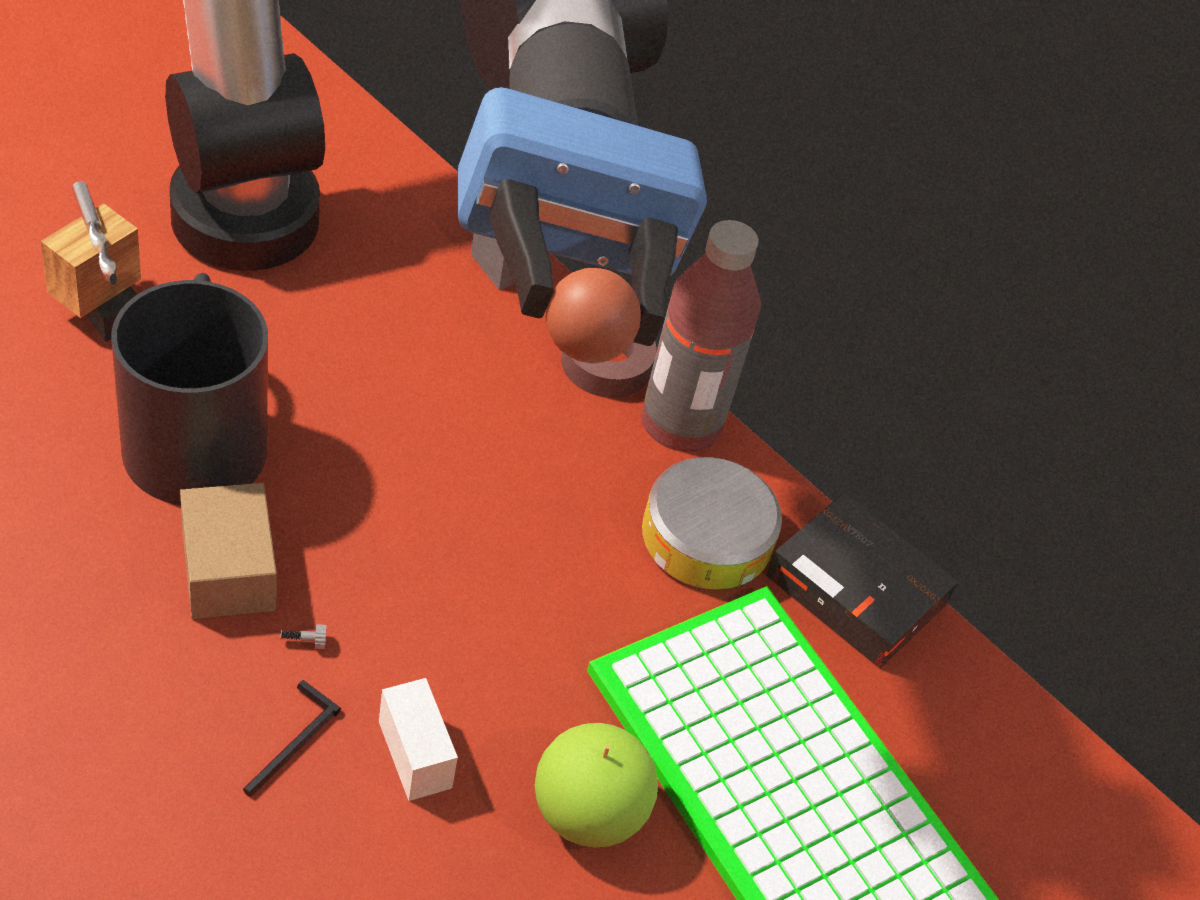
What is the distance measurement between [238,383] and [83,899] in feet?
0.978

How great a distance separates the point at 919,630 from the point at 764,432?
4.326ft

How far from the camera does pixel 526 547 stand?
3.682 ft

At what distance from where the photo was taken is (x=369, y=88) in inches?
108.91

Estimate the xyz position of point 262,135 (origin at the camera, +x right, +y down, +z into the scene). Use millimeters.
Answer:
(-220, -205, 1165)

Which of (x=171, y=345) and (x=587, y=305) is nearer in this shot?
(x=587, y=305)

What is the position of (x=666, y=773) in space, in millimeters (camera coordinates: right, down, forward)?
(38, 184, 1019)

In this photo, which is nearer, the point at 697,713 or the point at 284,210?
the point at 697,713

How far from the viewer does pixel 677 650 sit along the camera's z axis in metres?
1.069

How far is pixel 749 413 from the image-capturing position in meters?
2.453

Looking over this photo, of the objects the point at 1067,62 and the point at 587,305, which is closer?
the point at 587,305

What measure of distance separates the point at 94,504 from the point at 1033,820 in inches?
23.42

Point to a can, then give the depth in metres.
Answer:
(711, 523), 1.112 metres

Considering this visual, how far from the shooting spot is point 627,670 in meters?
1.055

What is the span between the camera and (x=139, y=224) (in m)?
1.250

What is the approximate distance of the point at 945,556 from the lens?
234.4 centimetres

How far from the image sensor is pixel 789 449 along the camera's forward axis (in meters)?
2.422

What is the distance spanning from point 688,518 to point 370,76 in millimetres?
1833

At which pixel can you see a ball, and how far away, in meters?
(593,315), 0.730 meters
